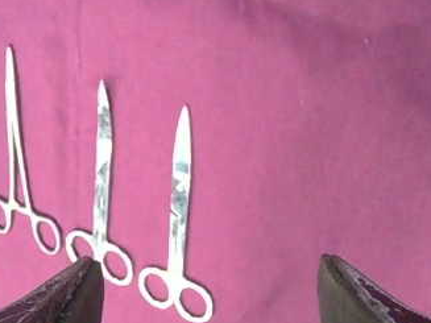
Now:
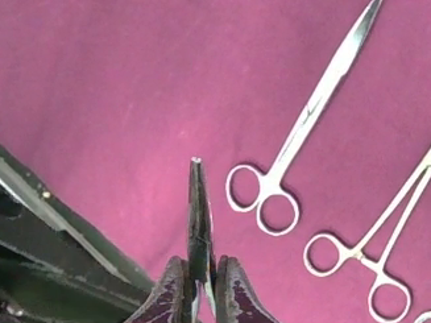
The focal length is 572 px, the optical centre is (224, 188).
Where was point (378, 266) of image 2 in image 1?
[28, 210]
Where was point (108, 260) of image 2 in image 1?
out of view
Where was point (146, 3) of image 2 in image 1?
out of view
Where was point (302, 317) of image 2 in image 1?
[12, 270]
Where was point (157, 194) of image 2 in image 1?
out of view
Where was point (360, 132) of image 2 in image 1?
out of view
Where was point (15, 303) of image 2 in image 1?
out of view
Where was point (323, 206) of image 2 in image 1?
out of view
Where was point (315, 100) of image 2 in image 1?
out of view
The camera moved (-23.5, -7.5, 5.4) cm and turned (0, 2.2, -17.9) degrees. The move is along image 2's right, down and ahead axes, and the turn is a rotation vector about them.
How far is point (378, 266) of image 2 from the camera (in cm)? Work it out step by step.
Same point in image 1: (28, 210)
Lens distortion: small
Without the rotation = (28, 210) rotated by (0, -2.2, 17.9) degrees = (6, 145)
Shift in x = 6 − 378 = -372 px
Pixels from centre = 6 − 224 = -218 px
Depth = (focal length × move right − pixels from centre × move ahead) ÷ shift = (572 × (-23.5) − (-218) × 5.4) ÷ (-372) = (-13442 − (-1177.2)) ÷ (-372) = -12264.8 ÷ (-372) = 33.0 cm
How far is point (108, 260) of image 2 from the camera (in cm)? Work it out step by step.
Same point in image 1: out of view, so can't triangulate
Depth by eye ≈ 45.4 cm
